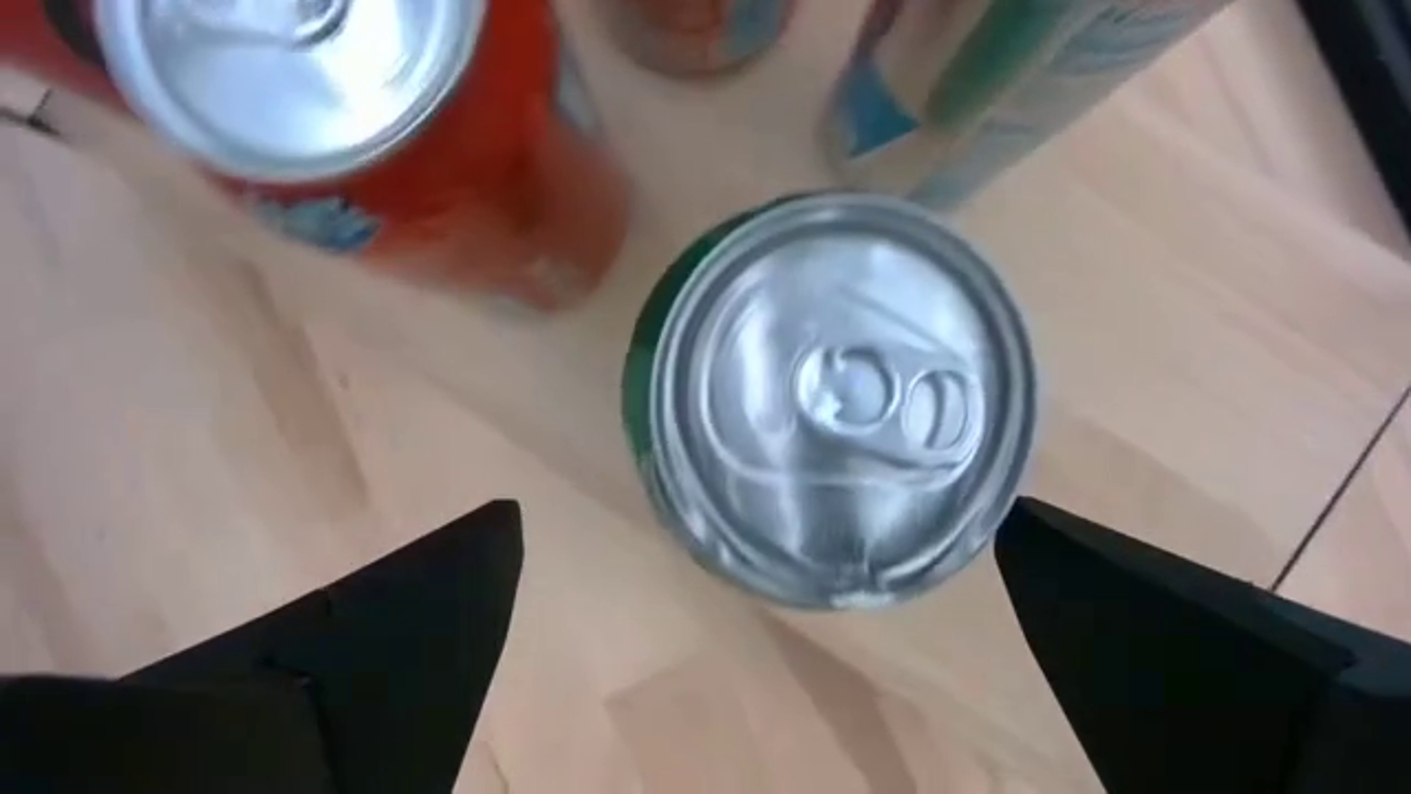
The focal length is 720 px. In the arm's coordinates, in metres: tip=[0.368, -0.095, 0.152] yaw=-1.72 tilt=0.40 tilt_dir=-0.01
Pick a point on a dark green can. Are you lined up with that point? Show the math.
Dark green can: pixel (838, 398)
Going straight down, the gripper lands at: (774, 522)
Offset right in the picture ≈ 0.007 m
Offset up in the picture ≈ 0.018 m
Picture right, in the arm's axes = (cos(yaw), sin(yaw)) = (cos(-1.72), sin(-1.72)) = (-0.149, -0.989)
Picture up, in the arm's axes = (-sin(yaw), cos(yaw)) = (0.989, -0.149)
Move = offset right * picture right + offset up * picture up = 0.007 * (-0.149, -0.989) + 0.018 * (0.989, -0.149) = (0.017, -0.010) m
Goal = tip + move = (0.368, -0.095) + (0.017, -0.010) = (0.385, -0.105) m
Length of the move = sqrt(0.017^2 + (-0.010)^2) = 0.01972 m
Lined up (within 0.02 m)? 0.01972 < 0.02, so yes
